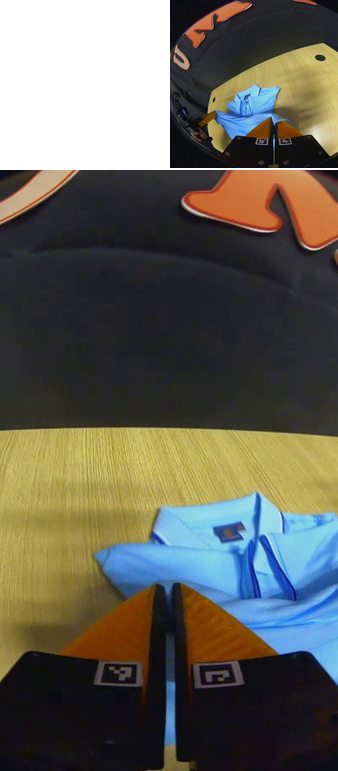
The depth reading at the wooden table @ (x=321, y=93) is sixteen centimetres.
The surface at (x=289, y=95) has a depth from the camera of twenty-three centimetres.
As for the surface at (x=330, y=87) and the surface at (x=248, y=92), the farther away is the surface at (x=248, y=92).
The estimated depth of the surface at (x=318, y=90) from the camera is seventeen centimetres.
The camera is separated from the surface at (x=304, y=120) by fifteen centimetres.
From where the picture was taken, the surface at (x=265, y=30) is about twenty-four centimetres away.
